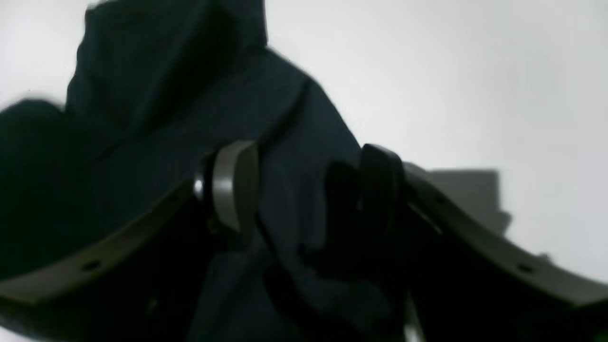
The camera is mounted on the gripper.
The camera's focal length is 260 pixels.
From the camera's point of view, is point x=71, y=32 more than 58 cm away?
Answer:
no
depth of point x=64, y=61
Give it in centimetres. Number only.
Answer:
25.7
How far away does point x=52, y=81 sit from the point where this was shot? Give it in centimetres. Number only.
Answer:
25.8
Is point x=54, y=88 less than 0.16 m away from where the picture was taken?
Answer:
no
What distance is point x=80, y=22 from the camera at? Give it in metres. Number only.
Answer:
0.257
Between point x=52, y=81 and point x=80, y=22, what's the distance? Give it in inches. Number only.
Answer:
2.6
